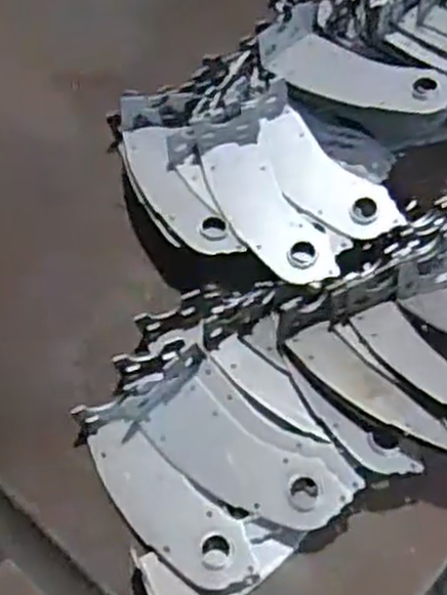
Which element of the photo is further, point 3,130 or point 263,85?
point 3,130

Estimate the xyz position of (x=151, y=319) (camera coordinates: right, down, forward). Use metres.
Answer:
(-0.062, 0.019, 0.699)

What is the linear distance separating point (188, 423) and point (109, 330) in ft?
0.399

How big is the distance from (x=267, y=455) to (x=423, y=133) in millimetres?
336

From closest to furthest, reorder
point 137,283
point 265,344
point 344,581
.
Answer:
point 344,581, point 265,344, point 137,283

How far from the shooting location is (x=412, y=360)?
0.629 metres

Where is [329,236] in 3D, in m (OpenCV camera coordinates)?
(0.092, -0.053, 0.697)

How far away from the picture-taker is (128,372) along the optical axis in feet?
2.248

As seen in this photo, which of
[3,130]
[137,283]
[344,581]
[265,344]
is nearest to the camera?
[344,581]

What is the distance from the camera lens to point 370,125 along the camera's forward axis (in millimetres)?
740

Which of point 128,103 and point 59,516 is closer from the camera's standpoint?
point 59,516

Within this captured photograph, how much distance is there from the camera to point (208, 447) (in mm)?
643

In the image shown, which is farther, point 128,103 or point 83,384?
point 128,103

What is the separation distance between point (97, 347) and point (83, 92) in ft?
1.020

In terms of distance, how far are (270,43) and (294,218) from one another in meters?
0.181

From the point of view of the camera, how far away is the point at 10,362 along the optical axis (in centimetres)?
69.8

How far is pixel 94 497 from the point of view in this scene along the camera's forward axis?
0.641m

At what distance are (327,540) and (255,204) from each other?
0.954 ft

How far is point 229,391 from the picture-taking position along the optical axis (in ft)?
2.160

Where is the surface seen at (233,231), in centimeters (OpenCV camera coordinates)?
(0.9, -5.7, 70.3)

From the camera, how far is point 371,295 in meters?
0.656

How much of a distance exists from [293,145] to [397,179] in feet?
0.478

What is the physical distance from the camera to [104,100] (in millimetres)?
864
